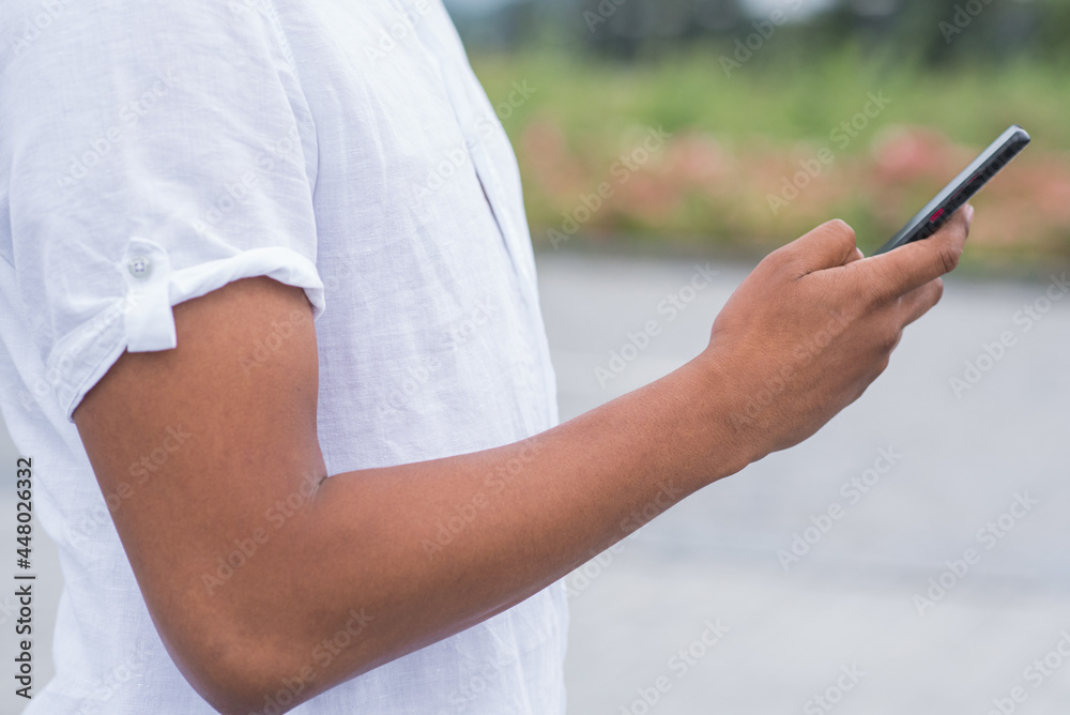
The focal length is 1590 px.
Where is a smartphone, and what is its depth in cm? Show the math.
Location: (960, 188)
Edges: (874, 255), (1025, 131)
Apparent size = sqrt((1025 - 874)**2 + (255 - 131)**2) = 195 px
Physical size ~ 8.8 cm
Depth = focal length * physical size / apparent size = 1590 * 8.8 / 195 = 71.8 cm
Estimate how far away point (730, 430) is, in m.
0.620
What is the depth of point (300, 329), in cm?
56.4
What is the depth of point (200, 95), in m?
0.559
